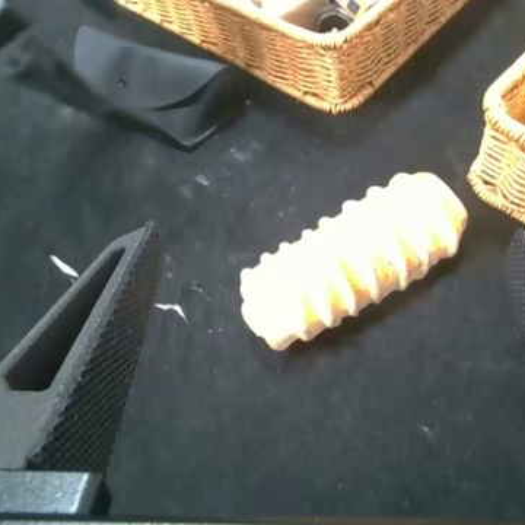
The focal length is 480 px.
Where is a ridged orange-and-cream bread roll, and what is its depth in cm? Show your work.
Pixel: (374, 248)
Edges: (244, 318), (457, 198)
Span in the image = sqrt((457 - 244)^2 + (318 - 198)^2) = 244 px
Actual span: about 14.6 cm
Distance = focal length * actual span / span in the image = 480 * 14.6 / 244 = 28.7 cm
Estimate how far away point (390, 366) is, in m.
0.271
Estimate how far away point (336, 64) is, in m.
0.338
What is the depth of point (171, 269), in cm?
33.0
